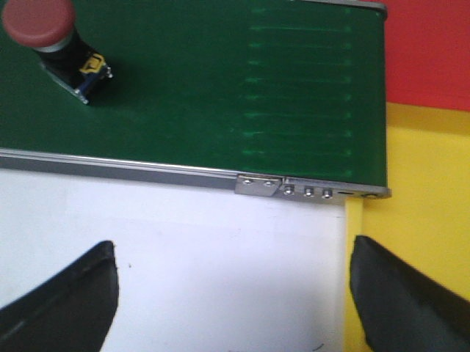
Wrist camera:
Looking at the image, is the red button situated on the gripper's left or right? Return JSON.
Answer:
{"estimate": "left"}
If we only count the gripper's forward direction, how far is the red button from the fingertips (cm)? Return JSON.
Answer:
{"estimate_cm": 10.4}
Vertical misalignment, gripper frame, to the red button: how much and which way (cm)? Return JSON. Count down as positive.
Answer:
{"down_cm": -7.4}
